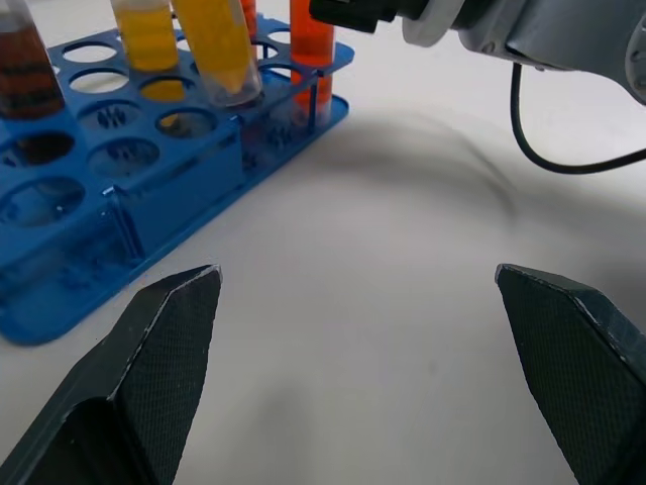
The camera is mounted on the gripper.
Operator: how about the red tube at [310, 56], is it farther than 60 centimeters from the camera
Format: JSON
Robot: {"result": false}
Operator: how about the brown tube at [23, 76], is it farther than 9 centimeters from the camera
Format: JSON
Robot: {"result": true}
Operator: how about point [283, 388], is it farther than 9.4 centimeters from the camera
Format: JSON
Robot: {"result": true}
